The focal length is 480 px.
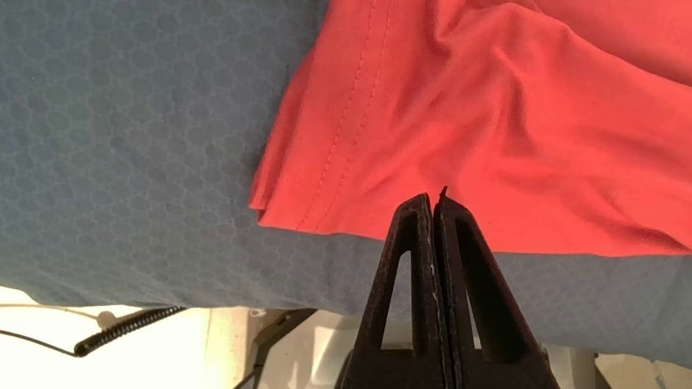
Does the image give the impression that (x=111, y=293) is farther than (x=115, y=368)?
No

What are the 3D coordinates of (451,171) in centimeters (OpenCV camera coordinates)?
(4.2, -0.9, 18.7)

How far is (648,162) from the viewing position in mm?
190

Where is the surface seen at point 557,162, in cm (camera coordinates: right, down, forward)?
(8.7, -1.3, 19.1)

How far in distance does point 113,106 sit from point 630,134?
0.634ft

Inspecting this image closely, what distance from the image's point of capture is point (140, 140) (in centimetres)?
17.6

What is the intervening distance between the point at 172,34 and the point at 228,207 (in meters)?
0.063

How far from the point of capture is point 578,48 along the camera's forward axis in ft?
0.565

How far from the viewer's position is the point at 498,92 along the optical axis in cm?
17.7

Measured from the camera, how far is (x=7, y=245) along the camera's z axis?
0.205 meters

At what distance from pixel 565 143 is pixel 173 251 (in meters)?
0.166

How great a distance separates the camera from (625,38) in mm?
180

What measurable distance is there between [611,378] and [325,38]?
0.918 m

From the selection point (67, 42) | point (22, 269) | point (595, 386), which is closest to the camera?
point (67, 42)

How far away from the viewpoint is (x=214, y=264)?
21.2 centimetres

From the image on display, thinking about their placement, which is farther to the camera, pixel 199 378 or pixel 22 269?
pixel 199 378

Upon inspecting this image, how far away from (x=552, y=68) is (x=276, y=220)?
0.120 meters

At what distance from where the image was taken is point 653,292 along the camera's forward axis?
0.741 feet

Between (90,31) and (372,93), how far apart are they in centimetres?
9.4

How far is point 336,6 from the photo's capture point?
0.170 meters

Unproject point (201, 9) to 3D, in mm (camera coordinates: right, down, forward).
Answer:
(-47, -61, 167)

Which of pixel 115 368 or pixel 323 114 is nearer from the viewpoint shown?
pixel 323 114

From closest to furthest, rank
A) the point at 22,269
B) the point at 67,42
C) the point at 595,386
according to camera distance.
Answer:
the point at 67,42
the point at 22,269
the point at 595,386
